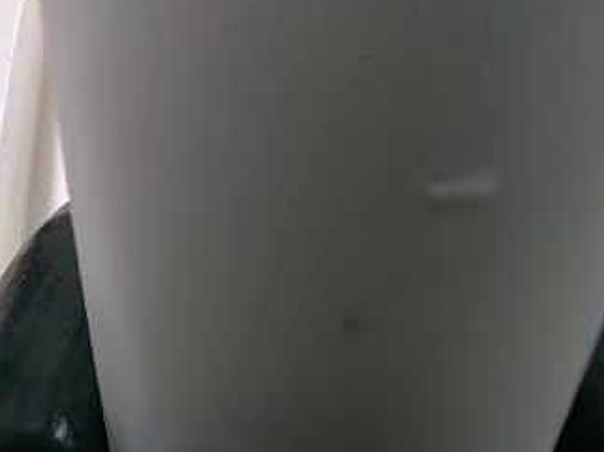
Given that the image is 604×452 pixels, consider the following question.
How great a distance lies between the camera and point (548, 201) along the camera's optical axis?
0.054 m

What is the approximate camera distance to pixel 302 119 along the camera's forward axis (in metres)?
0.050

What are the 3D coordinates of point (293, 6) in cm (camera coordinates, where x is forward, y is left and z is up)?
(4.6, 0.0, 1.3)

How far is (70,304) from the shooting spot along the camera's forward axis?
62 mm

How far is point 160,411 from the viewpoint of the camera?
57mm

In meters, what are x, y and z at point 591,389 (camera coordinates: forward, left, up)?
(0.062, -0.022, -0.012)

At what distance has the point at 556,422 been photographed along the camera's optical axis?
61 millimetres

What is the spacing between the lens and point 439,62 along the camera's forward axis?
47 millimetres

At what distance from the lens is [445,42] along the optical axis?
4.6cm

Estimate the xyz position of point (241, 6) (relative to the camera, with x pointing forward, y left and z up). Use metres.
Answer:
(0.046, 0.004, 0.014)

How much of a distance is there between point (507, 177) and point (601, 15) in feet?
0.039

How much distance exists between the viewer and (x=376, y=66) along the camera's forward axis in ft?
0.155

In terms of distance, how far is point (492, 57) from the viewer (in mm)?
47

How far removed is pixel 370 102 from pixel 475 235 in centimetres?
1.3
